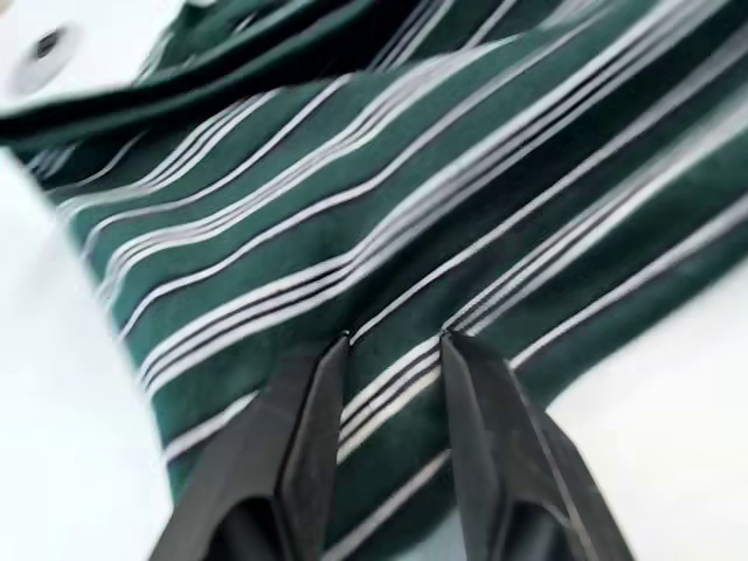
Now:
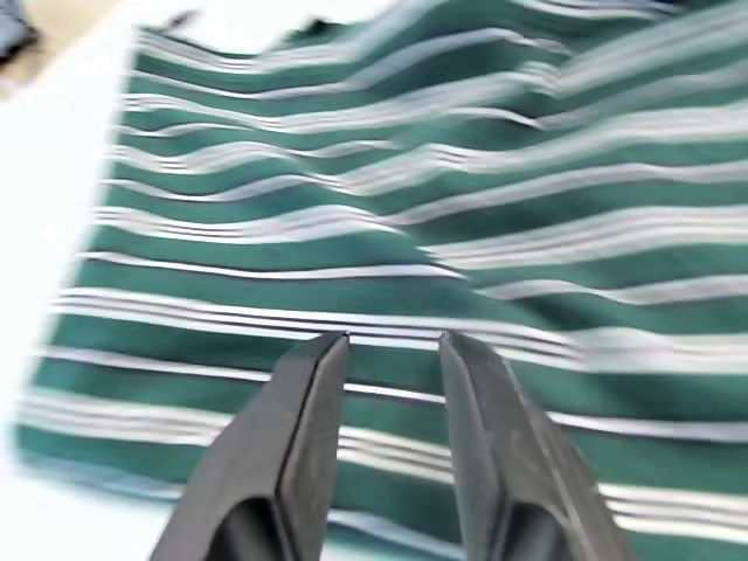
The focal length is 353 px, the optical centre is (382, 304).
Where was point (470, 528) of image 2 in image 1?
on the gripper
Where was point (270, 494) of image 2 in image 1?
on the gripper
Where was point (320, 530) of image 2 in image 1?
on the gripper
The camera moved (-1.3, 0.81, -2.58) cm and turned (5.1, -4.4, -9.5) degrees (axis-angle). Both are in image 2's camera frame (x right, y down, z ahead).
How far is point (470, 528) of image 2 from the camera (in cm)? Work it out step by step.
In image 1: it moves with the camera, so can't triangulate
Depth: about 6.4 cm
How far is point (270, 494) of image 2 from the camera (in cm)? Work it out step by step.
In image 1: it moves with the camera, so can't triangulate
Depth: about 5.3 cm
